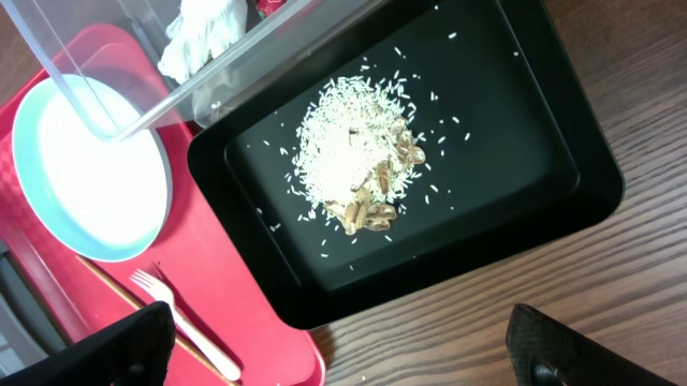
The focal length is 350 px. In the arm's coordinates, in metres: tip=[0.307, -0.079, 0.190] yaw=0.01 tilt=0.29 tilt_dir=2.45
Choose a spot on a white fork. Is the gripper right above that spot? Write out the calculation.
White fork: at (146, 282)
Going straight down, the gripper lands at: (395, 179)
Gap right in the image ≈ -0.260 m
Gap up in the image ≈ -0.129 m
Image right, in the arm's axes = (cos(yaw), sin(yaw)) = (cos(0.01), sin(0.01)) = (1.000, 0.010)
Image up, in the arm's axes = (-sin(yaw), cos(yaw)) = (-0.010, 1.000)
Move = gap right * image right + gap up * image up = -0.260 * (1.000, 0.010) + (-0.129) * (-0.010, 1.000) = (-0.259, -0.132) m
Target = tip + move = (0.307, -0.079) + (-0.259, -0.132) = (0.048, -0.211) m
Distance to move = sqrt((-0.259)^2 + (-0.132)^2) = 0.291 m
Lined up (within 0.02 m)? 0.291 >= 0.02, so no
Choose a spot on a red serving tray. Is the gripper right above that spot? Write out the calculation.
Red serving tray: at (191, 252)
Going straight down, the gripper lands at: (395, 179)
Gap right in the image ≈ -0.203 m
Gap up in the image ≈ -0.090 m
Image right, in the arm's axes = (cos(yaw), sin(yaw)) = (cos(0.01), sin(0.01)) = (1.000, 0.010)
Image up, in the arm's axes = (-sin(yaw), cos(yaw)) = (-0.010, 1.000)
Move = gap right * image right + gap up * image up = -0.203 * (1.000, 0.010) + (-0.090) * (-0.010, 1.000) = (-0.202, -0.092) m
Target = tip + move = (0.307, -0.079) + (-0.202, -0.092) = (0.105, -0.171) m
Distance to move = sqrt((-0.202)^2 + (-0.092)^2) = 0.222 m
Lined up (within 0.02 m)? 0.222 >= 0.02, so no
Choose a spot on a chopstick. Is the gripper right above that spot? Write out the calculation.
Chopstick: at (115, 287)
Going straight down, the gripper lands at: (395, 179)
Gap right in the image ≈ -0.305 m
Gap up in the image ≈ -0.143 m
Image right, in the arm's axes = (cos(yaw), sin(yaw)) = (cos(0.01), sin(0.01)) = (1.000, 0.010)
Image up, in the arm's axes = (-sin(yaw), cos(yaw)) = (-0.010, 1.000)
Move = gap right * image right + gap up * image up = -0.305 * (1.000, 0.010) + (-0.143) * (-0.010, 1.000) = (-0.304, -0.146) m
Target = tip + move = (0.307, -0.079) + (-0.304, -0.146) = (0.003, -0.225) m
Distance to move = sqrt((-0.304)^2 + (-0.146)^2) = 0.337 m
Lined up (within 0.02 m)? 0.337 >= 0.02, so no
